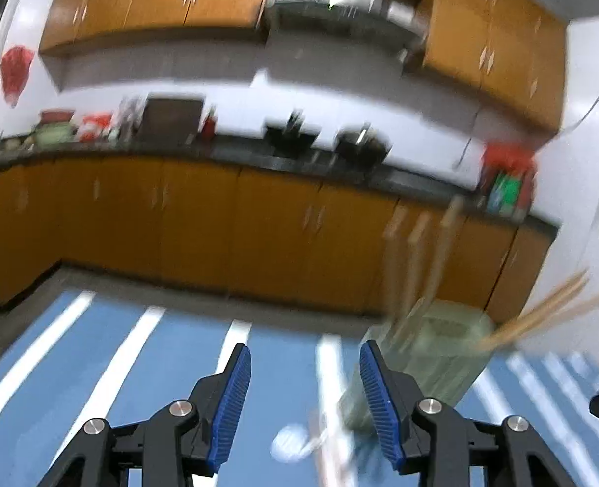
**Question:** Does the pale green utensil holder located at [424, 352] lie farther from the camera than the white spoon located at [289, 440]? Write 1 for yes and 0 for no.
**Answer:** 0

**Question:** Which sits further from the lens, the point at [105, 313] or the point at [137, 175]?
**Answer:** The point at [137, 175].

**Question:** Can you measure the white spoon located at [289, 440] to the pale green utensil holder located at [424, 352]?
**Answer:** 6.6 inches.

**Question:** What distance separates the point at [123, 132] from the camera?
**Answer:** 66.3 inches.

